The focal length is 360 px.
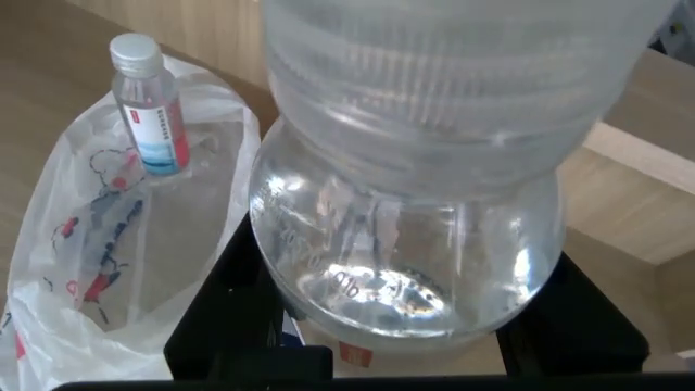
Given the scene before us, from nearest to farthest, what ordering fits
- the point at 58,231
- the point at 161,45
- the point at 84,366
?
the point at 84,366, the point at 58,231, the point at 161,45

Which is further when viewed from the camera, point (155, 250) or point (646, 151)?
point (155, 250)

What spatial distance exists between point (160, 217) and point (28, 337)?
0.172 metres

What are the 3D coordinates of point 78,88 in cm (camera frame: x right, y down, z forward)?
(-38.1, -14.9, 49.5)

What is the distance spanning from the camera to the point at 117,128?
0.428 m

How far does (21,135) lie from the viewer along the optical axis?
0.433 meters

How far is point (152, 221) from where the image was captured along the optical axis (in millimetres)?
418

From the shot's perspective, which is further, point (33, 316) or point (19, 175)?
point (19, 175)

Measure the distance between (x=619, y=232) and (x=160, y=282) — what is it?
57.7cm

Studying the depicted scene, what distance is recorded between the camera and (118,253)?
389 millimetres

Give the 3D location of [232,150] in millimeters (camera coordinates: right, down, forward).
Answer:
(-153, -58, 473)

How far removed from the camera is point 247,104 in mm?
521

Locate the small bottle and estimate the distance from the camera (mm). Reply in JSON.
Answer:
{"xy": [147, 120], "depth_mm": 342}

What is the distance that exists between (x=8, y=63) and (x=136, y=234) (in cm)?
33.2

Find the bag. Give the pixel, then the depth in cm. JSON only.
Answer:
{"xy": [109, 250], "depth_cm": 38.7}

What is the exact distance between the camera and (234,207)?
0.400m

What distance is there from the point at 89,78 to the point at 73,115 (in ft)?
0.247

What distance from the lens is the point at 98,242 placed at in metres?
0.386

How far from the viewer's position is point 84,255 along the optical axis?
0.372m
